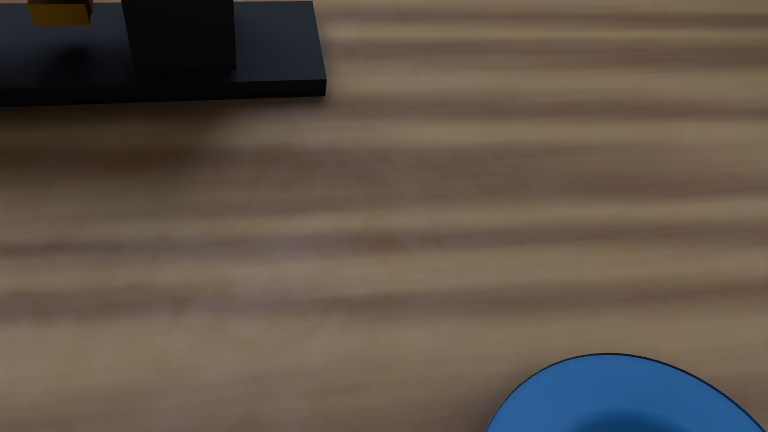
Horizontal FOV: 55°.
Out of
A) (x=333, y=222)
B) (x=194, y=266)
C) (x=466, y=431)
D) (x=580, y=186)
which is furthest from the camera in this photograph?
(x=580, y=186)

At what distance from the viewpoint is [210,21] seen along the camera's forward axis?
0.420m

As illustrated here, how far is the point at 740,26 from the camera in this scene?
0.574 metres

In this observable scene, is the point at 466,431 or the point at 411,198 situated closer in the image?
the point at 466,431

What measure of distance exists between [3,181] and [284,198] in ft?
0.501

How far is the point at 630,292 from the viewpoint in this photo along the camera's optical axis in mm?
412

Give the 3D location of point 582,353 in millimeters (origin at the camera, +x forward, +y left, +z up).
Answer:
(385, -104, -72)

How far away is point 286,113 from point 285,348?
160mm

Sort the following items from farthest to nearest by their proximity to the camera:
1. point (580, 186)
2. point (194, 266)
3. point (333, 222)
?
point (580, 186)
point (333, 222)
point (194, 266)

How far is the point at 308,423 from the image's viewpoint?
1.129ft

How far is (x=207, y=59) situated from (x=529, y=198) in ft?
0.695

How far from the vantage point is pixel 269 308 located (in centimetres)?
37.7

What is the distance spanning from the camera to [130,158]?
0.422 meters

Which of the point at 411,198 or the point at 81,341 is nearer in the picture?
the point at 81,341

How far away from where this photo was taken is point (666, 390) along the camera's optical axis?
360mm

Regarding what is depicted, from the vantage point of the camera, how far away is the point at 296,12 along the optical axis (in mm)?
493

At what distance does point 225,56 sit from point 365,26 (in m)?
0.117

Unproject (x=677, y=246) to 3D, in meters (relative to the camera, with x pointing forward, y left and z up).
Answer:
(0.436, -0.174, -0.018)

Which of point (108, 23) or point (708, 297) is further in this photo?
point (108, 23)

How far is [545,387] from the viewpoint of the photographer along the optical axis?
13.85 inches

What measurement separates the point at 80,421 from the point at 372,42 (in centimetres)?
30.5

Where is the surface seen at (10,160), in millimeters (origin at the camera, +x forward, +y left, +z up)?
(410, 209, 31)

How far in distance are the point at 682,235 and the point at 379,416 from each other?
22.0 cm
